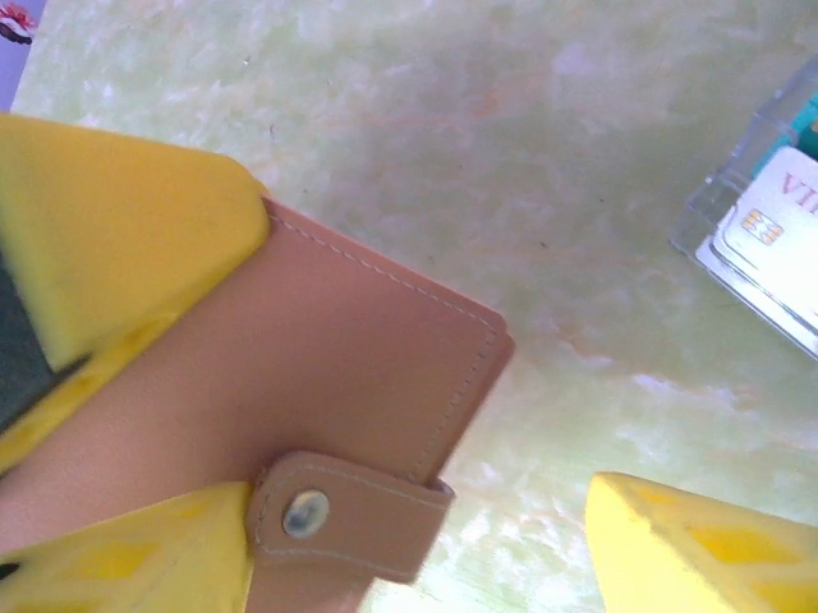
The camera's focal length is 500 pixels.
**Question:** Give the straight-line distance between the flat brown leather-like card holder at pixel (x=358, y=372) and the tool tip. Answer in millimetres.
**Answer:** 27

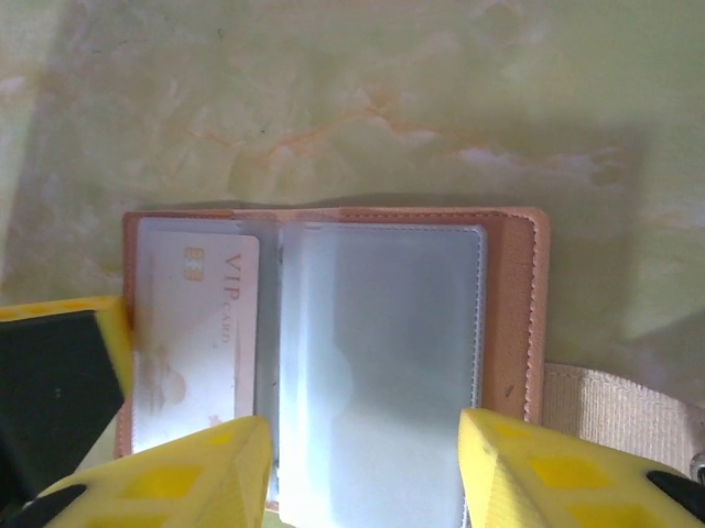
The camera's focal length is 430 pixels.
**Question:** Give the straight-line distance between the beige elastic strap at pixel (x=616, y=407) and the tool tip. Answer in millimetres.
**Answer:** 67

